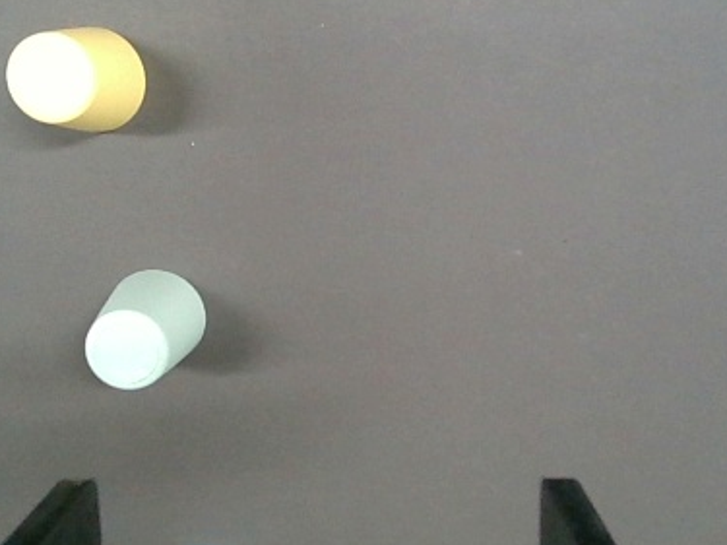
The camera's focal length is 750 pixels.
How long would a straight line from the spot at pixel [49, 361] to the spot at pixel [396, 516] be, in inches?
About 12.2 in
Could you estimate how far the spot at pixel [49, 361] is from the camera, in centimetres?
About 59.4 cm
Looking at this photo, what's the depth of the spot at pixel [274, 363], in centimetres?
About 60.0 cm
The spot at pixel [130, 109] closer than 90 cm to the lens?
Yes
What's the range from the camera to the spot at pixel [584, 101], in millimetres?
About 560 mm
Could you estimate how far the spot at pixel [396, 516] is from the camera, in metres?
About 0.635 m
